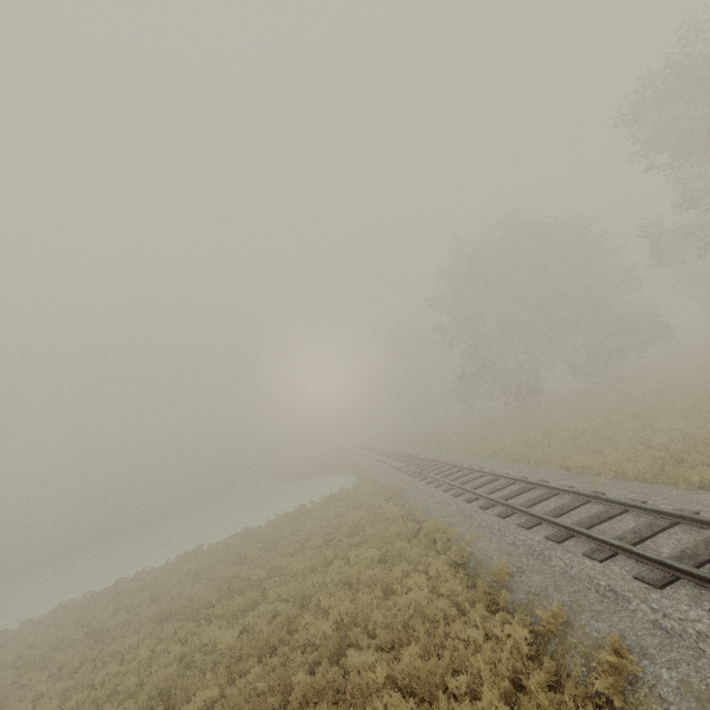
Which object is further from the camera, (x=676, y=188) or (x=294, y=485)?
(x=294, y=485)

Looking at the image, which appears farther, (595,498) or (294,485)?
(294,485)

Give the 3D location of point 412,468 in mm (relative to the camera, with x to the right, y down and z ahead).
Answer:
(3505, 6977, 21781)

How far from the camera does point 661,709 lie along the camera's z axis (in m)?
4.14

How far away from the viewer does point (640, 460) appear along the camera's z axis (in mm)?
11602

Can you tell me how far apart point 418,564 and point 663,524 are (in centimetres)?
620

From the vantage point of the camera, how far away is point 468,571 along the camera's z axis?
9.15 meters

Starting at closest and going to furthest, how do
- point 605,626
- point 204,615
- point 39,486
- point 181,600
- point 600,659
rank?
point 600,659 → point 605,626 → point 204,615 → point 181,600 → point 39,486

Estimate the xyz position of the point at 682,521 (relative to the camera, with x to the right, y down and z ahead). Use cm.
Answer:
(658, 335, 712)

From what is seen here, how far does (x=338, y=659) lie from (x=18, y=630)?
22.9 m

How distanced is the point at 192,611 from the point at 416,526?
8332mm

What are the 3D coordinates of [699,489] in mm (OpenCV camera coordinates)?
(8558, 3349, 8820)

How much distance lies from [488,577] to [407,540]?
496 centimetres

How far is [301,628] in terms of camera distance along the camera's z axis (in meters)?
9.15

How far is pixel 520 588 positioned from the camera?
7.37 metres

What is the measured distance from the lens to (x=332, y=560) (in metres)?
13.4

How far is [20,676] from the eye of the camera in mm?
12820

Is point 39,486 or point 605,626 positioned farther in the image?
point 39,486

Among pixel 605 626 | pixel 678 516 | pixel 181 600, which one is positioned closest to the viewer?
pixel 605 626

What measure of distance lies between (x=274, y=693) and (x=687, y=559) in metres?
8.30
